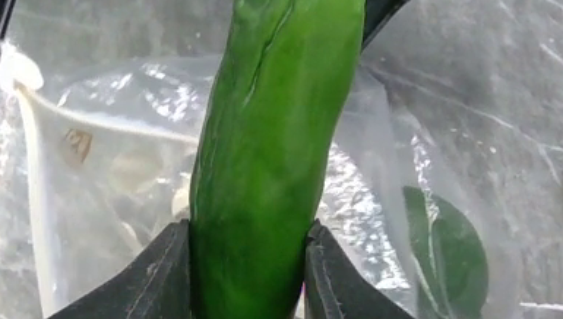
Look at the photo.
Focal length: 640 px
whats closer to the camera the point at 496,69 or the point at 294,136
point at 294,136
So how far away from us is the point at 294,25 in this picture in centimetres? Number only.
12.2
Can you tell if the point at 130,310 is closer to the camera than the point at 76,128? Yes or no?
yes
What's the additional depth of the point at 421,41 compared with the point at 290,66 in centimetres? Number only.
32.6
how far apart the point at 76,128 and the point at 294,25
[centimetres] Number only.
27.7
